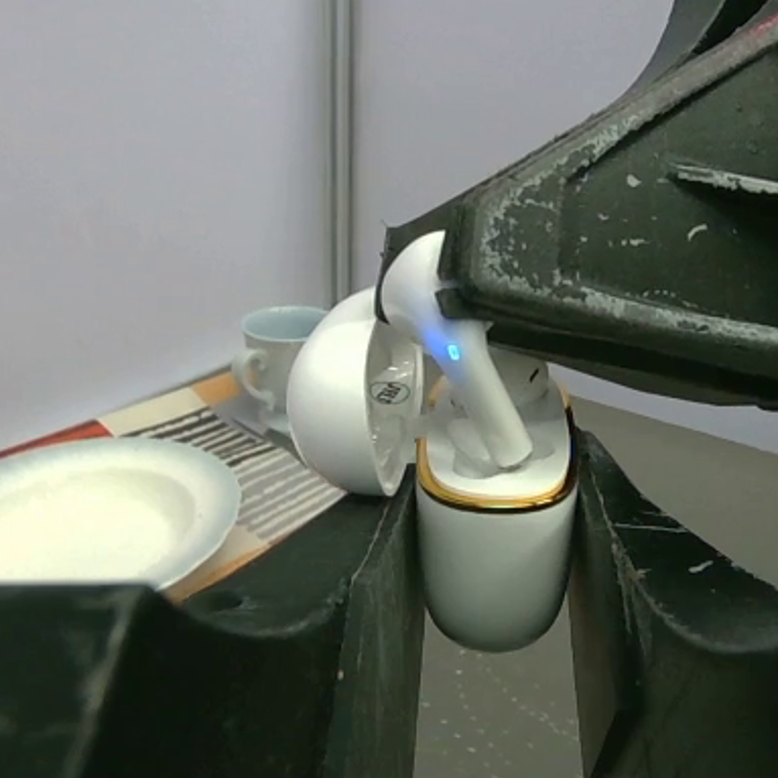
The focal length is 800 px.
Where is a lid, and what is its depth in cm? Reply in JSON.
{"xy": [356, 370], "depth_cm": 10.5}
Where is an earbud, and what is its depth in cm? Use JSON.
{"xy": [411, 283], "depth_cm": 9.8}
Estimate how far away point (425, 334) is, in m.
0.098
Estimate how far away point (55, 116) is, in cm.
65.5
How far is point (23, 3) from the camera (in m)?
0.612
